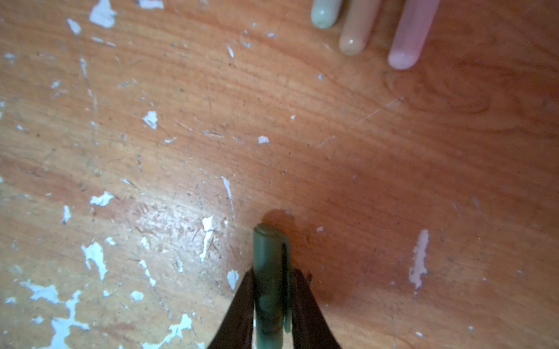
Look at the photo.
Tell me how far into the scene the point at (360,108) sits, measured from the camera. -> 0.084 m
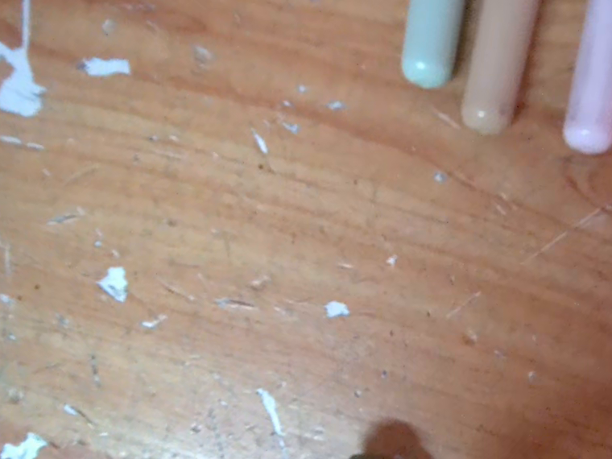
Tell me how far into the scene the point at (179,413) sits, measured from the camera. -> 0.132 m
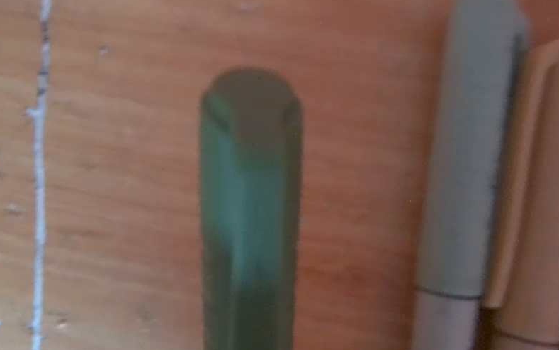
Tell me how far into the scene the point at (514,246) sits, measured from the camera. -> 0.098 m
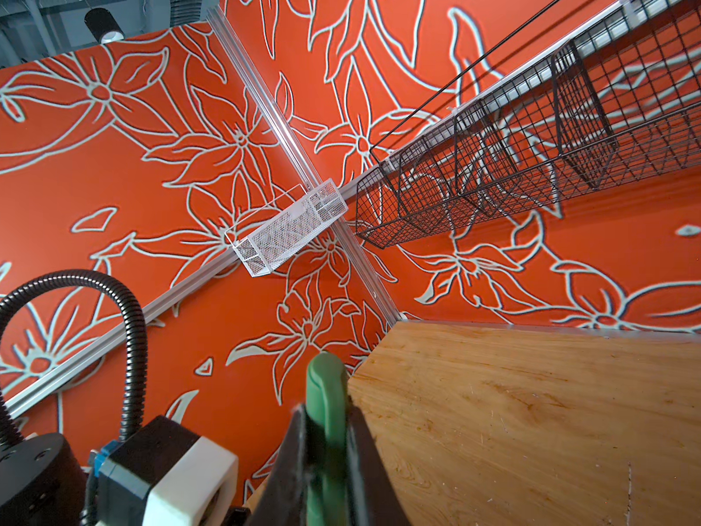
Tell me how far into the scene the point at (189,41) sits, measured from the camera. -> 0.704 m
